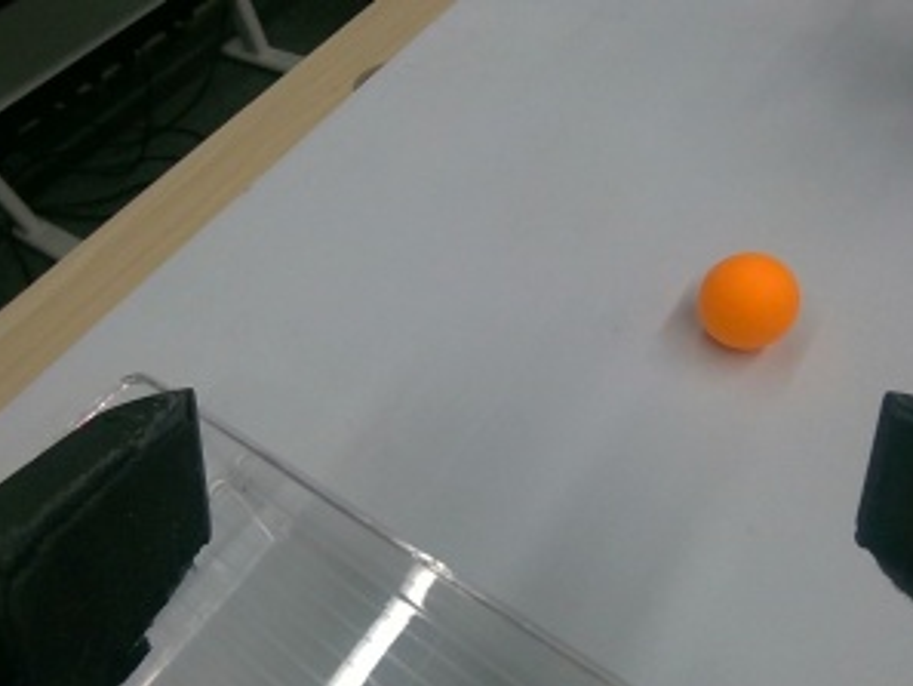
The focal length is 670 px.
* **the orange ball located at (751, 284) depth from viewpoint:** 27 centimetres
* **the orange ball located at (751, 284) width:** 4 centimetres
